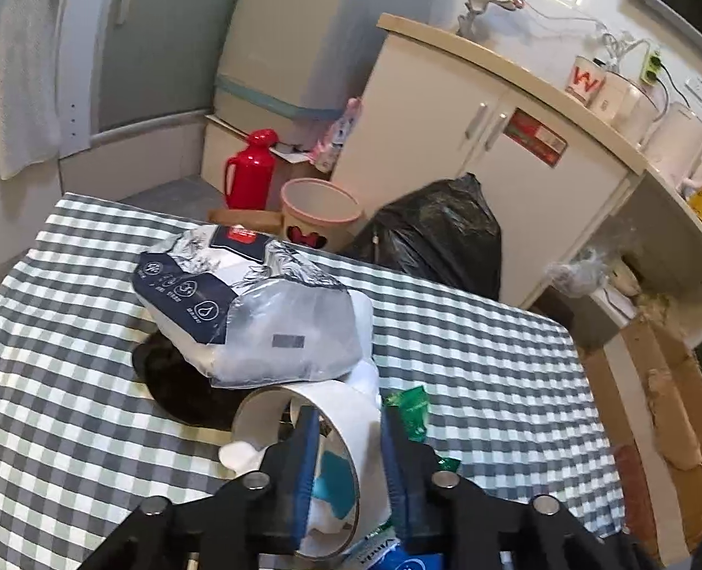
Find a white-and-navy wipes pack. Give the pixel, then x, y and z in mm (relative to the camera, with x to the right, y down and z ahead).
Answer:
[250, 311], at (-36, 9, 117)

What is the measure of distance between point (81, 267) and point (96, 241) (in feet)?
0.09

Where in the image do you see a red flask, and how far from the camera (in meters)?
(250,168), 0.882 meters

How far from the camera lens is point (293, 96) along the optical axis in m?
0.86

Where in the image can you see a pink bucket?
(318, 214)

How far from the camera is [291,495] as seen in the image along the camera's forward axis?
0.231ft

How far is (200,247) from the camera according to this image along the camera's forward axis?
0.15 metres

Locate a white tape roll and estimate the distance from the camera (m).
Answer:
(340, 399), 0.123 m

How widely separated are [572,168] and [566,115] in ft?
0.42

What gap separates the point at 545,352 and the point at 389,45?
845 mm

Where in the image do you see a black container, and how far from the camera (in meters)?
[178, 387], 0.158 meters

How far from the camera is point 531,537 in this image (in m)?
0.05

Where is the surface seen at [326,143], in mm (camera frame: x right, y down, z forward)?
(-72, -434, 972)

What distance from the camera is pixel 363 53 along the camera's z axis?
2.711ft

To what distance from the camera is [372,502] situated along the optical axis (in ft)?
0.34

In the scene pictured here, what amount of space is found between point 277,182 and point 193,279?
96.3 cm

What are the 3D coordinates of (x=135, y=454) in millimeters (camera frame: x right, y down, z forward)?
(-116, 86, 138)

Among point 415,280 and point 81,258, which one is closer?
point 81,258

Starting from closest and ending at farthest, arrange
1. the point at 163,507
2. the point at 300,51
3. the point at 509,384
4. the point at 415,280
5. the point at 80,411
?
the point at 163,507 < the point at 80,411 < the point at 509,384 < the point at 415,280 < the point at 300,51

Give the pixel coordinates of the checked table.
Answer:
[31, 393]

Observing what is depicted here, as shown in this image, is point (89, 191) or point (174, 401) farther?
point (89, 191)

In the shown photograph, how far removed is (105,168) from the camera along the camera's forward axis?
0.90 metres

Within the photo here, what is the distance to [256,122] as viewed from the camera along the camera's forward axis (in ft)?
3.20
